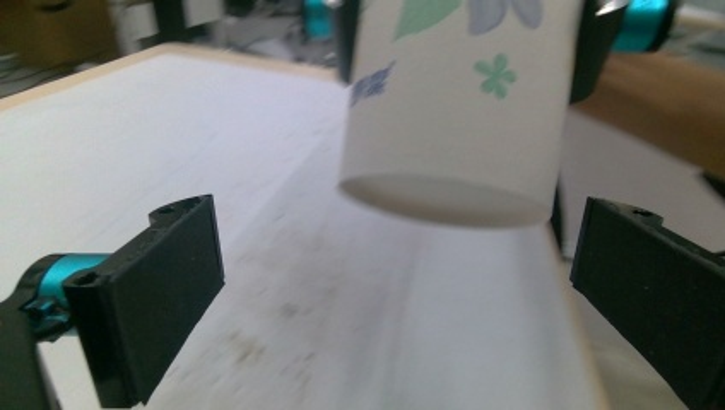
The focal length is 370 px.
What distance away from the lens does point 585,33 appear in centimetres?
10.1

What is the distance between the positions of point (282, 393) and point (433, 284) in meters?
0.111

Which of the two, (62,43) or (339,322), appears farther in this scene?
(62,43)

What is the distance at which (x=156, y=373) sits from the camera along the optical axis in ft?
0.211

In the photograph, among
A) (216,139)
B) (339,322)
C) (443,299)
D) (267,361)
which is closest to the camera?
(267,361)

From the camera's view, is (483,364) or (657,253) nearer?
(657,253)

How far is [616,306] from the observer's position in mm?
80

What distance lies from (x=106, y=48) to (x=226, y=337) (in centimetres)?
253.7

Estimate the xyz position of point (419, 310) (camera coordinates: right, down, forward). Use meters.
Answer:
(0.033, 0.062, 0.218)

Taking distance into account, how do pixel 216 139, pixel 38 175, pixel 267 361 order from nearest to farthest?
pixel 267 361 → pixel 38 175 → pixel 216 139

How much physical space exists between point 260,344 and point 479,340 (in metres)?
0.118

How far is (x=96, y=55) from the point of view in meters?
2.050

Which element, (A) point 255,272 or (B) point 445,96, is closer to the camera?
(B) point 445,96

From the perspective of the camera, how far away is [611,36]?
0.338ft

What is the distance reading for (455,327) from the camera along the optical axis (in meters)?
0.210

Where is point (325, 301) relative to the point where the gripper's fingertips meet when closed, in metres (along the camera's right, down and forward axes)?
(-0.031, 0.048, 0.101)

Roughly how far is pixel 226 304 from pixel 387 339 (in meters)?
0.090

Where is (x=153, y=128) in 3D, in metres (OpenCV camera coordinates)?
(-0.203, -0.074, 0.356)

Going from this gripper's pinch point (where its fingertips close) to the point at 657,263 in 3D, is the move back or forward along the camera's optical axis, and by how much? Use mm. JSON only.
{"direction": "back", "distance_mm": 44}

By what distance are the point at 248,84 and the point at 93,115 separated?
18.0cm

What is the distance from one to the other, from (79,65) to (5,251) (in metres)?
2.345

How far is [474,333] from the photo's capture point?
0.683 ft

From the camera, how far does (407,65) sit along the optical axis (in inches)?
3.58

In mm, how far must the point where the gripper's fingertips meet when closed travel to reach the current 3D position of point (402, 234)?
160

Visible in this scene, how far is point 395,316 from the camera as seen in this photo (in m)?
0.211

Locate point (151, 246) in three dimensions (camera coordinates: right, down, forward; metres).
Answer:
(-0.037, 0.007, 0.065)

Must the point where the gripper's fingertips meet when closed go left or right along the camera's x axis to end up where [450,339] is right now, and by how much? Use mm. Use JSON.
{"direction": "right", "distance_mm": 39}
